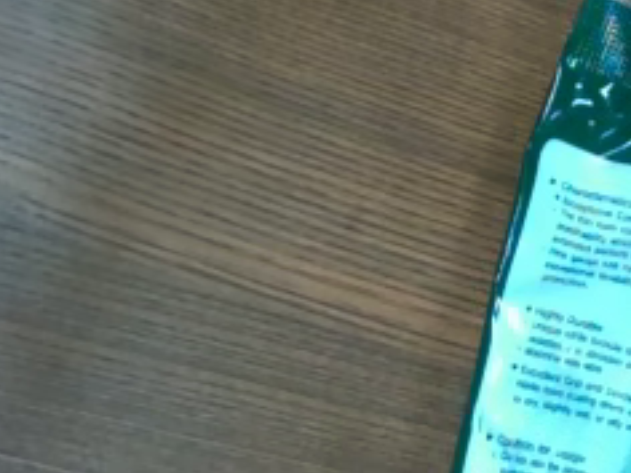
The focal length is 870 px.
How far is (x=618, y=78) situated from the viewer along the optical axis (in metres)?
0.222

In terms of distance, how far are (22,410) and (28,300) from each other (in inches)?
1.06

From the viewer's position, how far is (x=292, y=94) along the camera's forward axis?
9.27 inches

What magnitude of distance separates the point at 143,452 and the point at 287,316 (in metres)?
0.048

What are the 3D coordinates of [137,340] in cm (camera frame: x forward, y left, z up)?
(23.1, 4.3, -2.6)

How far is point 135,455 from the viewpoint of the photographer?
9.01 inches

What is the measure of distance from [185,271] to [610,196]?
11.1cm

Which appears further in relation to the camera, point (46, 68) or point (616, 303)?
point (46, 68)

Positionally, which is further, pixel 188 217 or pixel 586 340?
pixel 188 217

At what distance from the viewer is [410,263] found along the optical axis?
0.758ft

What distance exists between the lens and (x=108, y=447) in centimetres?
22.9

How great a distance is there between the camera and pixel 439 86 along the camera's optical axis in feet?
0.771

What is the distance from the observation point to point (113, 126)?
23.6cm

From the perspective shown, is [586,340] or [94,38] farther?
[94,38]

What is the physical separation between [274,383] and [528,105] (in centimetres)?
10.1

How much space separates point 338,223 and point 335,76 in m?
0.040

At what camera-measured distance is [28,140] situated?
23.6 cm

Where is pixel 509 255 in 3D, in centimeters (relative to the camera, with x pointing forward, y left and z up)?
(21.8, -5.0, -0.5)

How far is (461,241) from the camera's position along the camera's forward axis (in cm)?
23.1

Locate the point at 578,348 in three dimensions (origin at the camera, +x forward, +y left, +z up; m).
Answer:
(0.211, -0.066, -0.028)

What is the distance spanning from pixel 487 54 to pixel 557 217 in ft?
0.167
